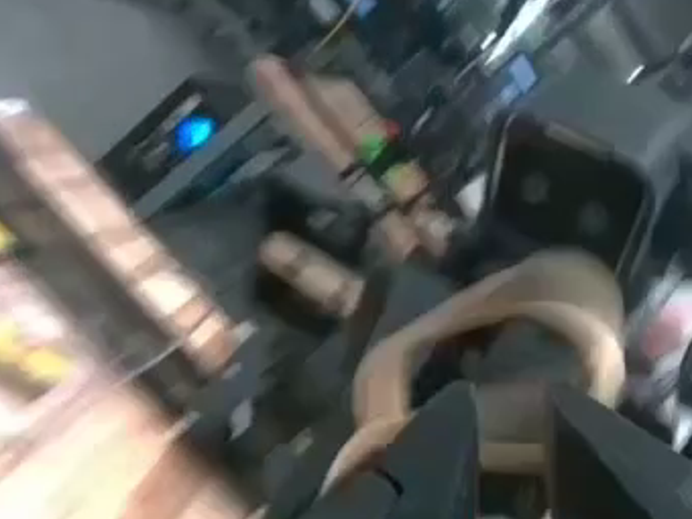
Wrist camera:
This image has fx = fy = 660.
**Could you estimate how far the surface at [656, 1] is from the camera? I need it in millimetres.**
Its depth is about 4089 mm.

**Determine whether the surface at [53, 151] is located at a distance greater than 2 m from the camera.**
no

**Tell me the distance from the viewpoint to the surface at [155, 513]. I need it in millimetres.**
524 mm.

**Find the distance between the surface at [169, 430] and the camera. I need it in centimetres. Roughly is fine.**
60 cm, roughly.

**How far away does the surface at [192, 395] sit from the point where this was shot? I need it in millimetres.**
624 mm, roughly.

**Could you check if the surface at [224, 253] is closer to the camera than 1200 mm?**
no

